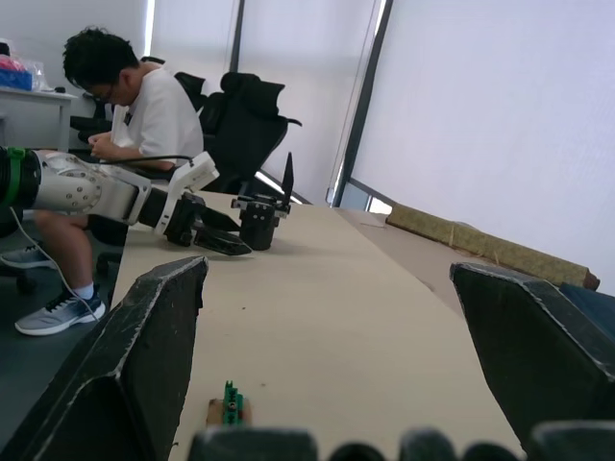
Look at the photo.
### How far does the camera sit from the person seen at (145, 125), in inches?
Around 50.2 in.

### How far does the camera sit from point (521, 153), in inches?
Around 38.6 in.

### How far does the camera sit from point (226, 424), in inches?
Around 9.0 in.

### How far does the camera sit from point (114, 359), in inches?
Around 2.3 in.

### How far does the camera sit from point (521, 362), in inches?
Around 2.9 in.

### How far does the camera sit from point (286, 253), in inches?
Around 21.1 in.

